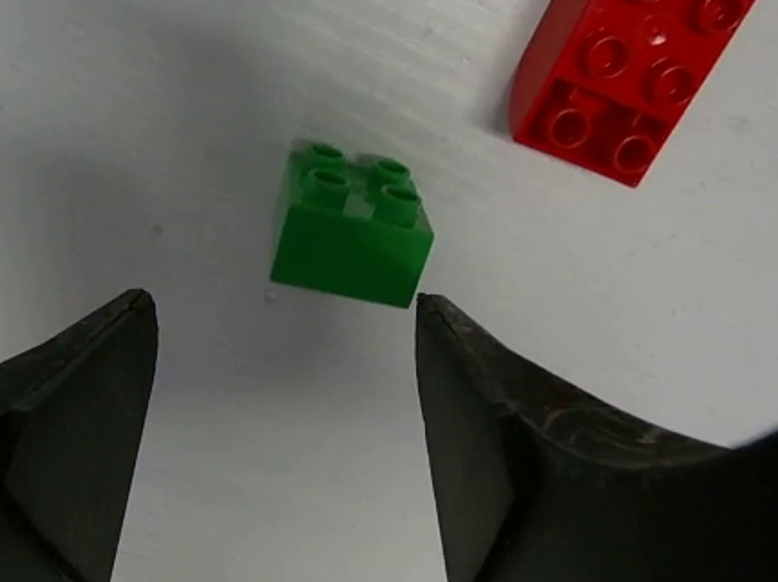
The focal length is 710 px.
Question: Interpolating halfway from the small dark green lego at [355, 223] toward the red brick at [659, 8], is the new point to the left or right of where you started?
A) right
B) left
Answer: A

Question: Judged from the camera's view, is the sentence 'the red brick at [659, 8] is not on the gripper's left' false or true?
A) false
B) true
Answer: B

